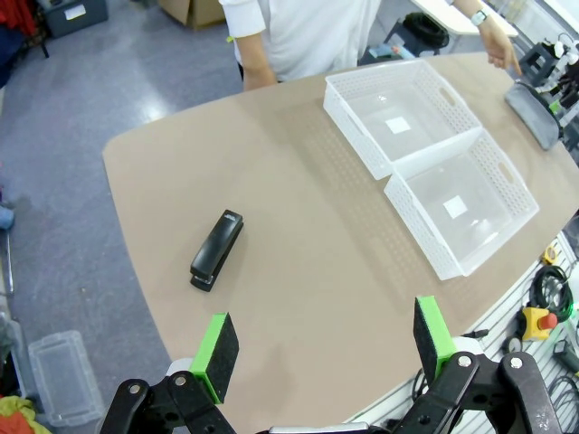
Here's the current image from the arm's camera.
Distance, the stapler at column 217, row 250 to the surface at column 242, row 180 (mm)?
Around 153 mm, point to point.
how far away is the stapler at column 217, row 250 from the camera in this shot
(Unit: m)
I'd say 0.435 m.
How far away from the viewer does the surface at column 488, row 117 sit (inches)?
That's 29.0 in.
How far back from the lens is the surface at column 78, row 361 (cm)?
That's 110.8 cm.
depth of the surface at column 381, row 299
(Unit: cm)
49.7 cm, roughly.
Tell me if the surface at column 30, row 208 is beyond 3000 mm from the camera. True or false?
False.
